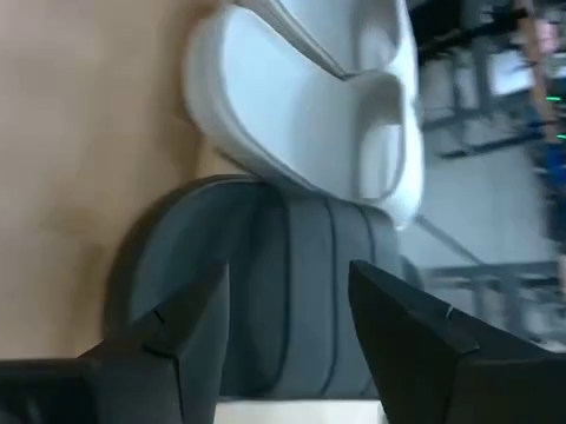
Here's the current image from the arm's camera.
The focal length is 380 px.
(1) What is the true 3D distance from the white slide at pixel (x=313, y=106) to pixel (x=228, y=383)? Answer in m. Round it.
Solution: 0.17 m.
(2) Does pixel (x=183, y=344) fall at a range of less than 0.08 m from the camera? Write 1 for yes and 0 for no.
Solution: 1
(3) Now find how far pixel (x=472, y=138) is from pixel (x=252, y=41). Answer in m. Round it.
Solution: 3.88 m.
(4) What depth would a depth sensor at the camera report for the white slide at pixel (x=313, y=106)? Answer in m. Round it.
Solution: 0.24 m.
(5) What's the distance from my viewpoint to pixel (x=472, y=138)? Answer in m. Round it.
Solution: 3.61 m.
(6) If I drew a straight line from pixel (x=192, y=64) to pixel (x=20, y=196), how long would it be? Answer in m. Round it.
Solution: 0.10 m.
(7) Pixel (x=429, y=153) is how far from the camera? Answer in m. Round it.
Solution: 3.27 m.
